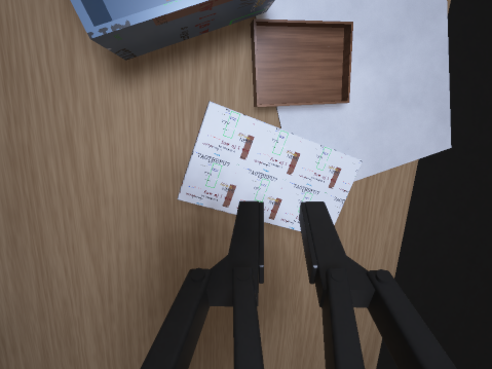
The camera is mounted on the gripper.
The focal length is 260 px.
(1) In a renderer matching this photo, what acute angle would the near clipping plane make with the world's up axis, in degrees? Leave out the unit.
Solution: 70
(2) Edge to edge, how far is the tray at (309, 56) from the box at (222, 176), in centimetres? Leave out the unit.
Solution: 1.1
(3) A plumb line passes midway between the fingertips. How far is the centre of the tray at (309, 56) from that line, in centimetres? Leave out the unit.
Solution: 10.9
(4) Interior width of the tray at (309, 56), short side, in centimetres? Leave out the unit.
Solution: 7.2
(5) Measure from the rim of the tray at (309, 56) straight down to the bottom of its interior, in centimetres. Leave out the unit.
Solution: 1.3
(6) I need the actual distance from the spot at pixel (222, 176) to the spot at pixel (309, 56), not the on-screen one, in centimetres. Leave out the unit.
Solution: 14.9
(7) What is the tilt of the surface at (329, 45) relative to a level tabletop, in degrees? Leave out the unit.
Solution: 0
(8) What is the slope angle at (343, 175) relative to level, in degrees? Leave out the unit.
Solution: 0
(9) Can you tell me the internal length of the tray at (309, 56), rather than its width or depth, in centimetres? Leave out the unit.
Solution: 9.4
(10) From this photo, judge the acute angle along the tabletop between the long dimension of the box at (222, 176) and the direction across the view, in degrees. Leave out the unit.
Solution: 20
